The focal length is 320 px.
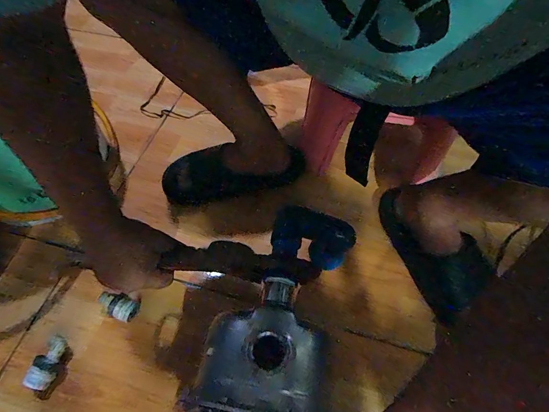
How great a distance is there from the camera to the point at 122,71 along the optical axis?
0.782m

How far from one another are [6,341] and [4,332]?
0.050 feet

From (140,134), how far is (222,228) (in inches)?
11.49

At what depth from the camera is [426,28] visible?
7.03 inches

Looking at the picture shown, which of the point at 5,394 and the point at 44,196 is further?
the point at 44,196

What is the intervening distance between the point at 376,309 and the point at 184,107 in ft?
1.913

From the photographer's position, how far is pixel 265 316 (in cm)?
35.2

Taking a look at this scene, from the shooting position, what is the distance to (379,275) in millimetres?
548

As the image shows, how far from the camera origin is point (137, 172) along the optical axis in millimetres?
655

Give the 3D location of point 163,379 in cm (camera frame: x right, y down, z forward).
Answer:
(-16.0, 25.1, 46.9)

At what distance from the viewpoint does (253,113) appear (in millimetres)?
558

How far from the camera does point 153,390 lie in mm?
463

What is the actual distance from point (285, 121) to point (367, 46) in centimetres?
54.5

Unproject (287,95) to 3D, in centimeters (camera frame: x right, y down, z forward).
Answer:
(3.0, -25.5, 74.5)

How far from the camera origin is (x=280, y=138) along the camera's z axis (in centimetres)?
59.4

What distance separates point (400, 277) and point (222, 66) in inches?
17.40

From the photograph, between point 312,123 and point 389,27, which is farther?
point 312,123

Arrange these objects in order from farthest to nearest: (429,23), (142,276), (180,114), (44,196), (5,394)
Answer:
(180,114) → (44,196) → (5,394) → (142,276) → (429,23)

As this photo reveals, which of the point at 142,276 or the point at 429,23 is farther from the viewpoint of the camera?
the point at 142,276

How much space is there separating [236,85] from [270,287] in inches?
12.97

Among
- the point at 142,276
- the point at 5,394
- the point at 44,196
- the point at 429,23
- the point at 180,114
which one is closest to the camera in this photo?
the point at 429,23

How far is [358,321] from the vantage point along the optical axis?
1.683ft

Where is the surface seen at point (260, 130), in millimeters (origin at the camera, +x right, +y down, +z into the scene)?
(-25, -134, 576)
